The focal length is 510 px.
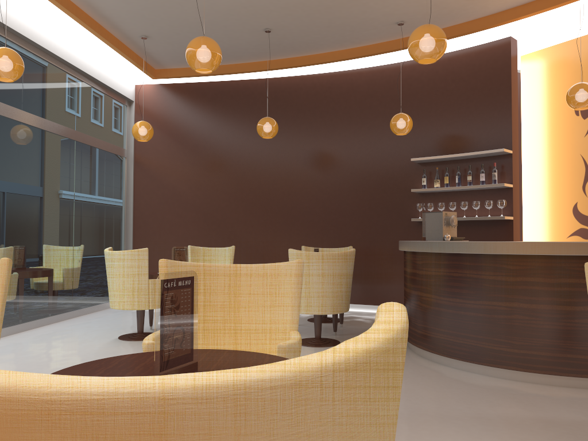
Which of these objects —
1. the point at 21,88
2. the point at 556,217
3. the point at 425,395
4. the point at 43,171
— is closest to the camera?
the point at 425,395

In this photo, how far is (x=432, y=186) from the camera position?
740cm

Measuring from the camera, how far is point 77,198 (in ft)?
23.8

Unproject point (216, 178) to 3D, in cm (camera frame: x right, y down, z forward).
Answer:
(-132, -71, 862)

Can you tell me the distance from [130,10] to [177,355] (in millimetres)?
5988

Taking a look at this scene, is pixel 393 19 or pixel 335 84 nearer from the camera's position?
pixel 393 19

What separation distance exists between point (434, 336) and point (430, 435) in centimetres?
175

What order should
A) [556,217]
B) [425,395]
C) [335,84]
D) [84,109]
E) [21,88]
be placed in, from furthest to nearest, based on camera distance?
[335,84], [84,109], [556,217], [21,88], [425,395]

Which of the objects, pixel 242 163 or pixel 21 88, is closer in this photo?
pixel 21 88

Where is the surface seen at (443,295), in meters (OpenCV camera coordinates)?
(1.32, 0.66, 4.49)

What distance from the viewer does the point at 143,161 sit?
883cm

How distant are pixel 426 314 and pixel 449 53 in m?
4.31

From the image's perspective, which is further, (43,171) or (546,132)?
(546,132)

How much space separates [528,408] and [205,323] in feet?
7.41

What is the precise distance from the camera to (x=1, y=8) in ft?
18.4

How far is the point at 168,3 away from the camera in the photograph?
6254 mm

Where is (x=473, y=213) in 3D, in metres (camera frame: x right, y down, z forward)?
(2.47, -0.10, 7.02)

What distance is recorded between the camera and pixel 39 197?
21.1 ft

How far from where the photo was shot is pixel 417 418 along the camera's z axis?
3.17 metres

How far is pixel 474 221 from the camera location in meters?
7.01

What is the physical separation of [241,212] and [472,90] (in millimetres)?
4029

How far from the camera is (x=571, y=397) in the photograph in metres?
3.60

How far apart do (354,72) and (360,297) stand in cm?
353
